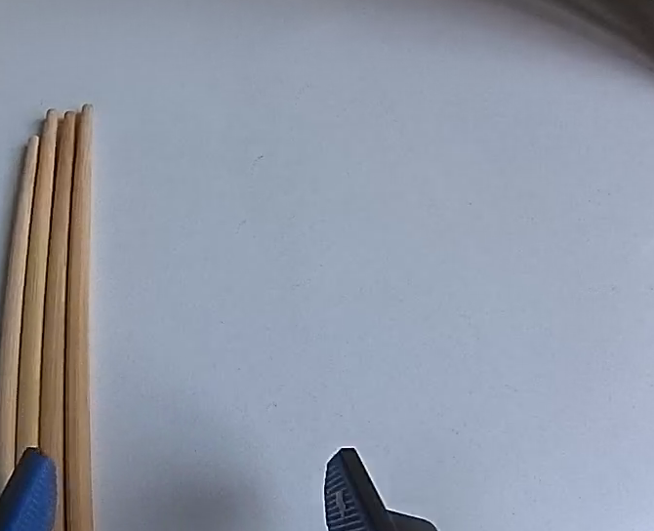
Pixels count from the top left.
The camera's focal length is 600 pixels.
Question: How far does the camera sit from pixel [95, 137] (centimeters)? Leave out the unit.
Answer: 20.4

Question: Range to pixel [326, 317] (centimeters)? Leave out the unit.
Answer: 16.8

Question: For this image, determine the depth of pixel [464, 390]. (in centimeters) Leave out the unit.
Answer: 15.8

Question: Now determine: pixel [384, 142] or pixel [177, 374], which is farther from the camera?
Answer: pixel [384, 142]

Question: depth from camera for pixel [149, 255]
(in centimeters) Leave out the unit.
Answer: 17.6

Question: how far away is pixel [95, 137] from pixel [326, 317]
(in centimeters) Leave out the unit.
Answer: 11.0

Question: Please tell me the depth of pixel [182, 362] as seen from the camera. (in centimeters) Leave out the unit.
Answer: 15.7

